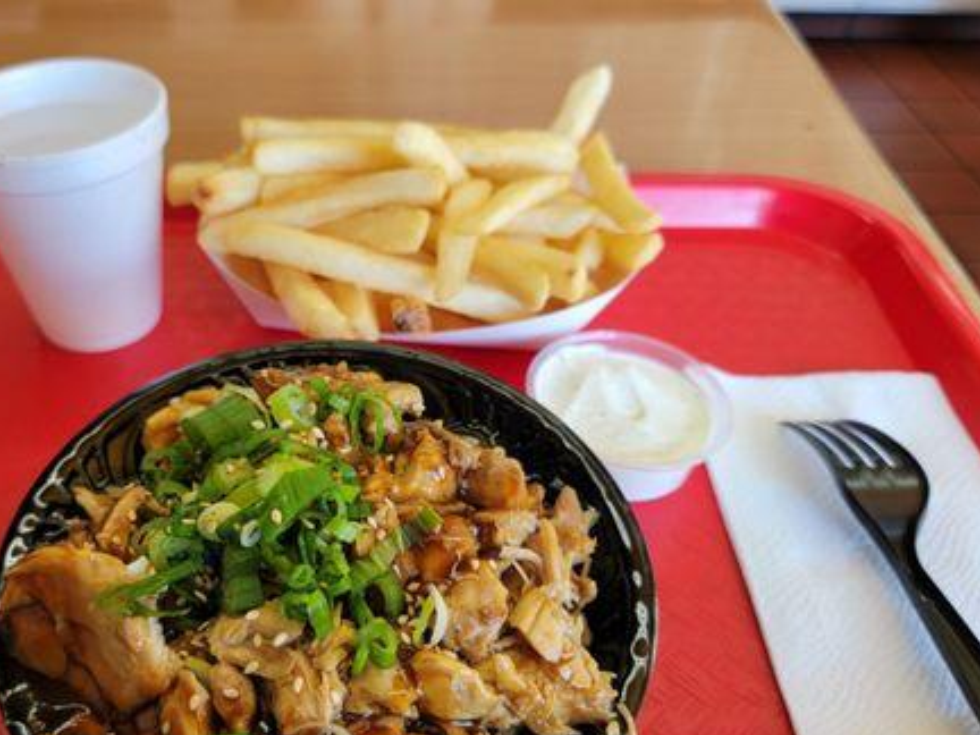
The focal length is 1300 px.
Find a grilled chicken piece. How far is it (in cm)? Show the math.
Location: (85, 624)
Edges: (17, 565), (159, 693)
Apparent size = √((159 - 17)² + (693 - 565)²) = 191 px
Actual size ≈ 4.6 cm
Depth = focal length · actual size / apparent size = 1300 · 4.6 / 191 = 31.3 cm
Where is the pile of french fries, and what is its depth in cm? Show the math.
Location: (425, 216)
Edges: (171, 203), (656, 216)
Apparent size = √((656 - 171)² + (216 - 203)²) = 485 px
Actual size ≈ 16.4 cm
Depth = focal length · actual size / apparent size = 1300 · 16.4 / 485 = 44.0 cm
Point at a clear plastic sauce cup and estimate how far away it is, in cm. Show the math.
Location: (634, 407)
Edges: (541, 350), (711, 452)
Apparent size = √((711 - 541)² + (452 - 350)²) = 198 px
Actual size ≈ 6.4 cm
Depth = focal length · actual size / apparent size = 1300 · 6.4 / 198 = 42.0 cm
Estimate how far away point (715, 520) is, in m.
0.406
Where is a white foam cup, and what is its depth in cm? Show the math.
Location: (69, 189)
Edges: (26, 64), (119, 345)
Apparent size = √((119 - 26)² + (345 - 64)²) = 296 px
Actual size ≈ 9.4 cm
Depth = focal length · actual size / apparent size = 1300 · 9.4 / 296 = 41.3 cm
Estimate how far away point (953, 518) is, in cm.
40.3
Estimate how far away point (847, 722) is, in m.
0.357
